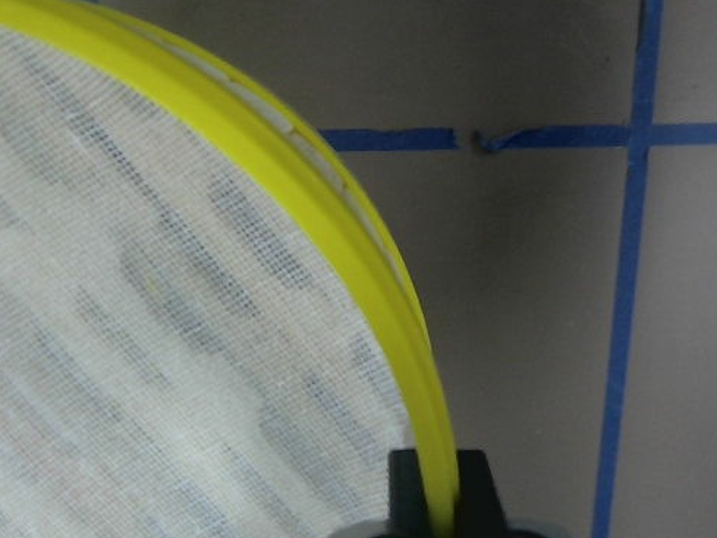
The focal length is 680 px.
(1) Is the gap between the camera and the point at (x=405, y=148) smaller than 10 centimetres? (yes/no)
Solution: no
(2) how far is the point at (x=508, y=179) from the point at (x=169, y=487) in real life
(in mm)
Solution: 201 millimetres
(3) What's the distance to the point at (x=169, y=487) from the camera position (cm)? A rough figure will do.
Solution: 17 centimetres
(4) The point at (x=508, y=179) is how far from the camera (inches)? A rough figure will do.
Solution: 12 inches
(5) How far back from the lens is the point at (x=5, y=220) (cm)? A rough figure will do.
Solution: 16 centimetres
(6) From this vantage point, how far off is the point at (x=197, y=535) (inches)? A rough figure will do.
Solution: 7 inches
